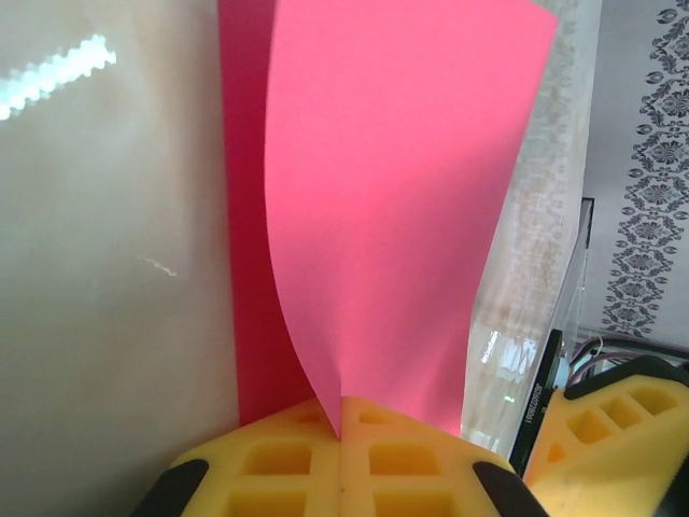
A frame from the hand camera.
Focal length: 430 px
In camera coordinates, pixel (259,131) has a depth of 3 in.
The range from the camera to pixel (380,245) is 4 in.
The depth of pixel (584,343) is 29 in.
Of pixel (368,263) and pixel (210,179), the one nearer the lens is pixel (210,179).
As the crow flies, pixel (164,459) to pixel (224,143) is 2 in.
The camera's distance to pixel (164,459) comes out to 3 in.
The estimated distance from pixel (210,179) to pixel (584,343) is 32 in.
